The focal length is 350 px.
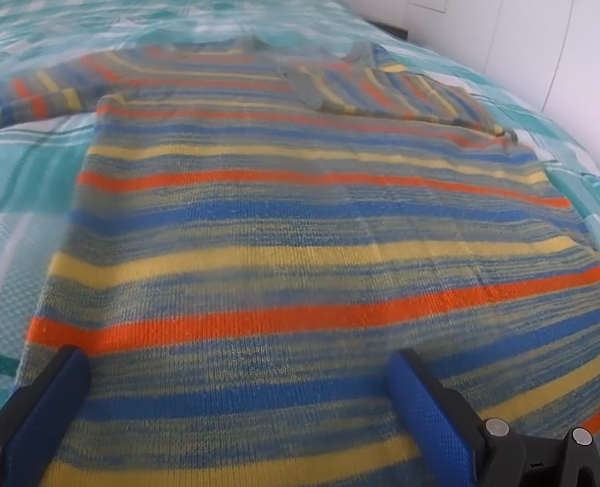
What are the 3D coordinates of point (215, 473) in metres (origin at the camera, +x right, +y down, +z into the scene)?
(-0.018, 0.055, 0.070)

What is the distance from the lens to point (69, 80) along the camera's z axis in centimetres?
24.6

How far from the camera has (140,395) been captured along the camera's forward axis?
0.081 meters

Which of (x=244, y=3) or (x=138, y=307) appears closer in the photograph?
(x=138, y=307)

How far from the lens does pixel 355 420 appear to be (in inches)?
3.50

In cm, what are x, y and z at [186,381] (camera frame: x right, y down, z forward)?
(-3.0, 3.8, 8.8)

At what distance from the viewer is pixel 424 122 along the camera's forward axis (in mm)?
284

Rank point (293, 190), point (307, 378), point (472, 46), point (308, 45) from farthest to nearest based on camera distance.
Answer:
point (472, 46)
point (308, 45)
point (293, 190)
point (307, 378)

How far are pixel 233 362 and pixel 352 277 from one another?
54mm

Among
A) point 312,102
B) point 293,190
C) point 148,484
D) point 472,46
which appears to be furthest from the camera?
point 472,46

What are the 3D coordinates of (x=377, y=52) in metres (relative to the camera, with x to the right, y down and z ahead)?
(0.108, -0.241, 0.400)

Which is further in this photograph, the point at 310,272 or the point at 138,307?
the point at 310,272

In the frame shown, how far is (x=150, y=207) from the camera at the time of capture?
14.0 cm

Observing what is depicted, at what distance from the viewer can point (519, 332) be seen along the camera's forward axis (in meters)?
0.124

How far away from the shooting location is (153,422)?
7.6cm

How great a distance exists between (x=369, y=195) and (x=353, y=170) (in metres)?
0.025

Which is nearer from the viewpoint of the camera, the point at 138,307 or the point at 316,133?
the point at 138,307

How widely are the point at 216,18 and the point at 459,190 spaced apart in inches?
32.72

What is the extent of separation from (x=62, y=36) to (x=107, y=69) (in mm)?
355

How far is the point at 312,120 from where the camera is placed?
23.8cm

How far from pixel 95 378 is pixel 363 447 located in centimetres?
7.7

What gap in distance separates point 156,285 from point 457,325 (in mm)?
109

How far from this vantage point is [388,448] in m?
0.083
